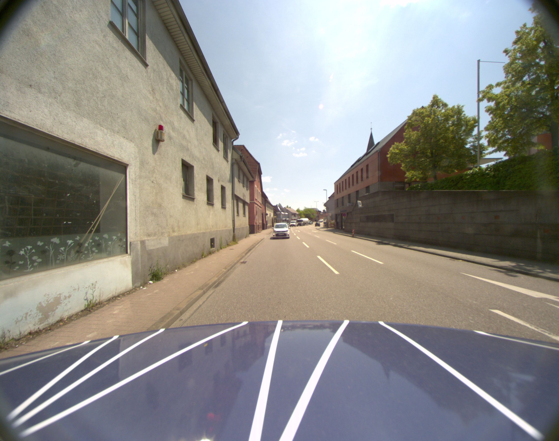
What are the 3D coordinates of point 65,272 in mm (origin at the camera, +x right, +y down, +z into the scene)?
(-3201, 740, 2918)

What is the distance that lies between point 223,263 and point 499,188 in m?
14.3

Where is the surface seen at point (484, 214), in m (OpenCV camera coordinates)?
(8.91, -0.36, 8.60)

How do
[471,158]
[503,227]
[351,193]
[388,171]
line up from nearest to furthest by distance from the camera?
[503,227] → [471,158] → [388,171] → [351,193]

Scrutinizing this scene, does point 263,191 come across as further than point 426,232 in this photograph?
Yes

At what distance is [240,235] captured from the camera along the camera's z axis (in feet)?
49.2

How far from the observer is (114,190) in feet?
12.6

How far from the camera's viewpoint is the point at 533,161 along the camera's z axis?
8.81m

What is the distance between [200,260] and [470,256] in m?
11.6

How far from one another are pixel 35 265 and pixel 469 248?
1387 cm

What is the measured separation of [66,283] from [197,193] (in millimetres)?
5112

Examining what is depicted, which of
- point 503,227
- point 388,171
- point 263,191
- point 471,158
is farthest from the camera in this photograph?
point 263,191

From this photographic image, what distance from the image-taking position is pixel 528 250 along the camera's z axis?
7.03 m

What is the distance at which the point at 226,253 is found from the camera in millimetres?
10017

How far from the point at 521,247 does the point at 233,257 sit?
11.2m

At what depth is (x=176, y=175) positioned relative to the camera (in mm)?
6015

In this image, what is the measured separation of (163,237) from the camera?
5.27 metres

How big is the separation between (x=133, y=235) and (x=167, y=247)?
1265 mm

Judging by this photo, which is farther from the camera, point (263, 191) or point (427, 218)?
point (263, 191)

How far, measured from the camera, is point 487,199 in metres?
8.45

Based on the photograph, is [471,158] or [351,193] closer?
[471,158]

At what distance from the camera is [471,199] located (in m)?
9.16

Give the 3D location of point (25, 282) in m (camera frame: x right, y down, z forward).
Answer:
(-3.27, 0.77, 2.52)
